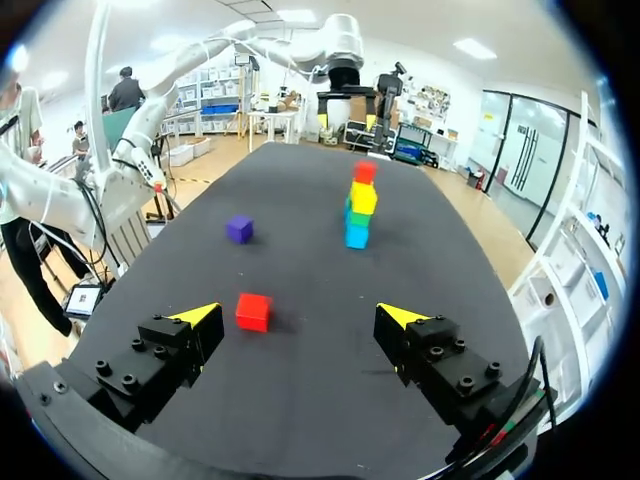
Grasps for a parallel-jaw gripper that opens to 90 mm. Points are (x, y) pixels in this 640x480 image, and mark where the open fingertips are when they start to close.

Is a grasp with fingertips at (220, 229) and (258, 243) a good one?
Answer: Yes

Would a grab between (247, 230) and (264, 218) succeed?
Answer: No

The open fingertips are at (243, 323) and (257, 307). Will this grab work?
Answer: No

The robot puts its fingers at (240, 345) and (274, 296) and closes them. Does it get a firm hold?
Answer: Yes

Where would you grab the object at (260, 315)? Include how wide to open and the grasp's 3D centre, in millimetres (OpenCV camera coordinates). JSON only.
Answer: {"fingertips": [[232, 313], [278, 320]], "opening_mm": 53, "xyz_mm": [-57, 94, 217]}

